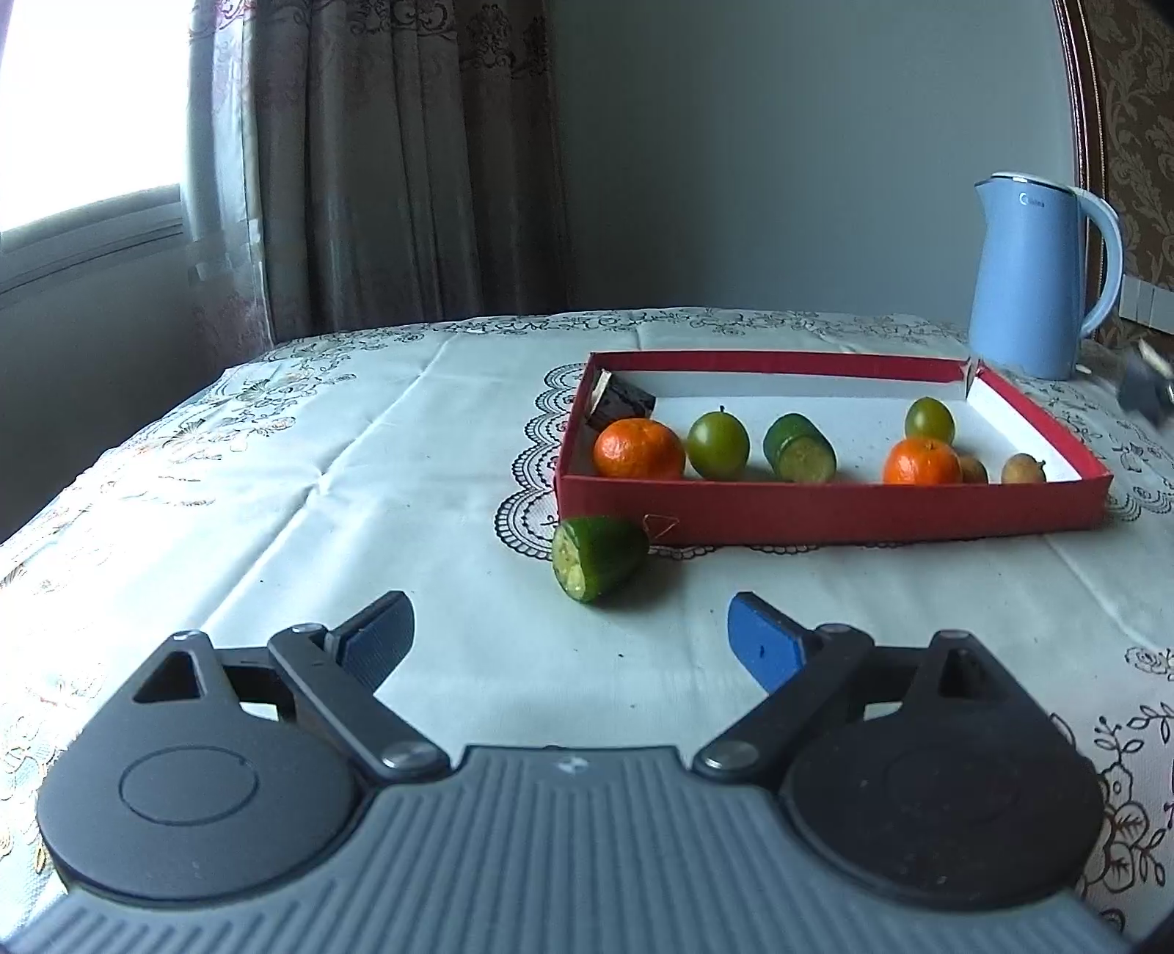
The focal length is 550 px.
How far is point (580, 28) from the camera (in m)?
1.05
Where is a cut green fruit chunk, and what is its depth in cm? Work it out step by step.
Location: (596, 555)
Edges: (552, 559), (643, 559)
Apparent size = 643 - 552 = 91 px
Actual size ~ 3.6 cm
Distance from the camera = focal length * actual size / apparent size = 550 * 3.6 / 91 = 21.8 cm
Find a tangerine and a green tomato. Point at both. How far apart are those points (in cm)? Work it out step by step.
Tangerine: pixel (637, 448), depth ~ 25.4 cm
Green tomato: pixel (719, 442), depth ~ 26.6 cm
Gap in the image plane ~ 4.3 cm
Depth gap = 26.6 - 25.4 = 1.2 cm
Total distance = sqrt(gap in the image plane**2 + depth gap**2) = sqrt(4.3**2 + 1.2**2) = 4.5 cm
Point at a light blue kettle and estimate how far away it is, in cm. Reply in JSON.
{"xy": [1029, 323], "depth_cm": 43.2}
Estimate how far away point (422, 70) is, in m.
0.78
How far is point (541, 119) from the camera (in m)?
1.17
